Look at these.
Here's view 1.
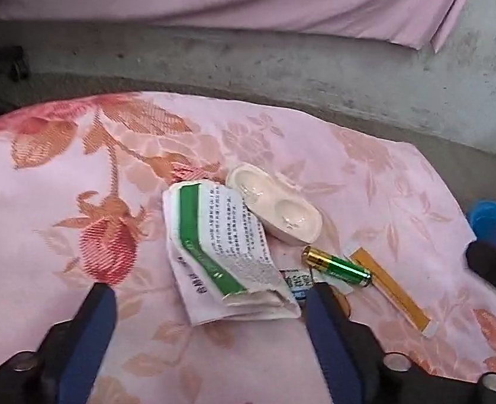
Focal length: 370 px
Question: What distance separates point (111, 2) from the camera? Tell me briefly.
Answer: Estimated at 747 mm.

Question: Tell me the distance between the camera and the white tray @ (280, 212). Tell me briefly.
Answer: It's roughly 193 mm from the lens.

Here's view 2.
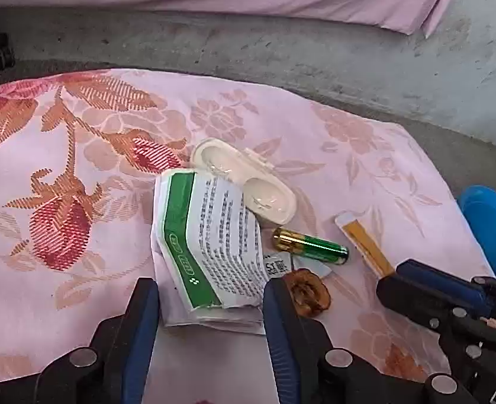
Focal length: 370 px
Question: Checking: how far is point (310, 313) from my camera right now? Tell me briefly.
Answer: 151 mm from the camera.

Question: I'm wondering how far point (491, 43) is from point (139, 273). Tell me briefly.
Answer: Roughly 1762 mm in a straight line.

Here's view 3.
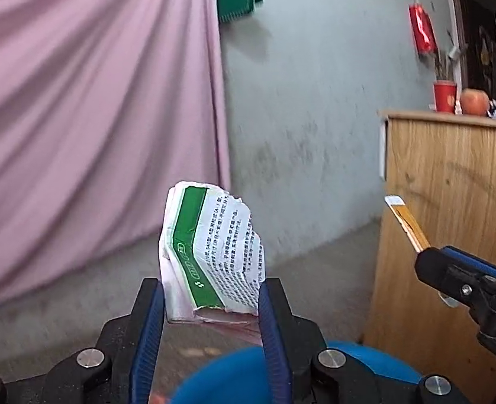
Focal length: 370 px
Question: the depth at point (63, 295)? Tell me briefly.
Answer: Roughly 1021 mm.

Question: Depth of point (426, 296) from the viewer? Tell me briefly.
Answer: 722 mm, roughly.

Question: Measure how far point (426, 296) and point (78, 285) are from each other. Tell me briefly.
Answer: That's roughly 997 mm.

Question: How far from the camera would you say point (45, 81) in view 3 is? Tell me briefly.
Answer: Looks like 830 mm.

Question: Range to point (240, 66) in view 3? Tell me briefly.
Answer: It's 1330 mm away.

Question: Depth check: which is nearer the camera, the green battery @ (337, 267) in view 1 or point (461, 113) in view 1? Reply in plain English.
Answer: The green battery @ (337, 267) in view 1, by the look of it.

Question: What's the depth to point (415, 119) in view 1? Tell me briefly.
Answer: 1474 mm.

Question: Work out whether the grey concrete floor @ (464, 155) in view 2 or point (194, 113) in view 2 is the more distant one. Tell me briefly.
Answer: I think the grey concrete floor @ (464, 155) in view 2.

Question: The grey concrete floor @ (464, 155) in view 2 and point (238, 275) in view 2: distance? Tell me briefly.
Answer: Around 1865 mm.

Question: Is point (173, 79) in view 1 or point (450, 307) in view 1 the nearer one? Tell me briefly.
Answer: Point (450, 307) in view 1, I think.

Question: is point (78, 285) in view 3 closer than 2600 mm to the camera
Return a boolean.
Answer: true

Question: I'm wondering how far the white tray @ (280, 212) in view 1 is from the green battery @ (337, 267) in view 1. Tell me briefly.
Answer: That's roughly 43 mm.

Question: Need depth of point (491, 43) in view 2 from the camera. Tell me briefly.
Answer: 1251 mm from the camera.

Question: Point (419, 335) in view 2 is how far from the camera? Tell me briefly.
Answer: It's 167 mm away.

